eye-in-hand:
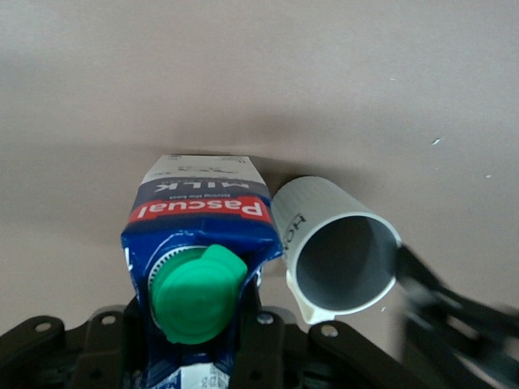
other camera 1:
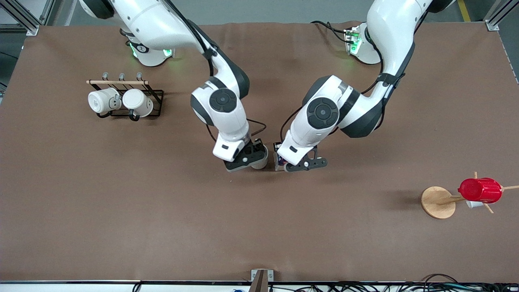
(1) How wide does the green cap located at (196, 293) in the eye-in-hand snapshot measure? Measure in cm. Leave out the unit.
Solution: 3.0
